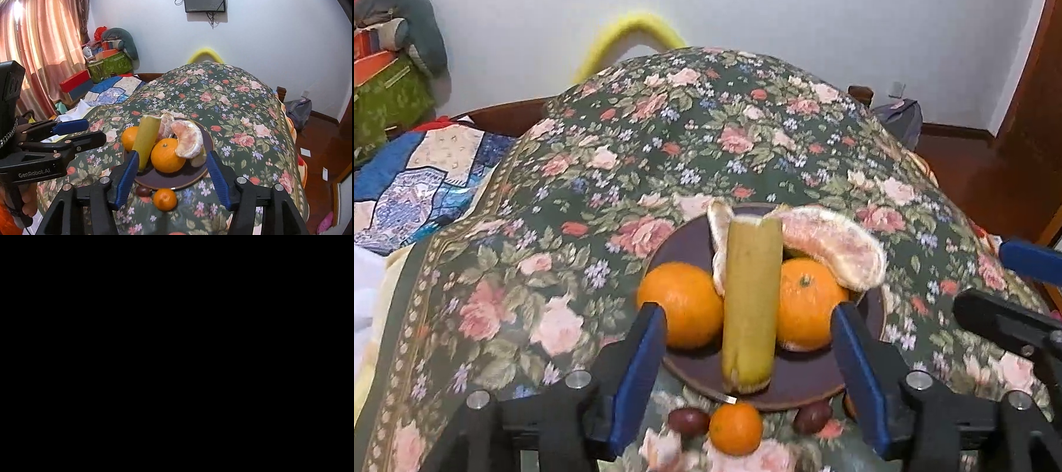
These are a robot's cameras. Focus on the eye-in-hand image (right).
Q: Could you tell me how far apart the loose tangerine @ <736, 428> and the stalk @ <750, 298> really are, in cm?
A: 7.9
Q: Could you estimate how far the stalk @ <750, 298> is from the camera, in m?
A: 0.209
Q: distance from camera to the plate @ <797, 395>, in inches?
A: 8.7
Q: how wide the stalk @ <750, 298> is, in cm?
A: 3.3
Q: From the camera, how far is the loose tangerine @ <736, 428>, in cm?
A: 18.4
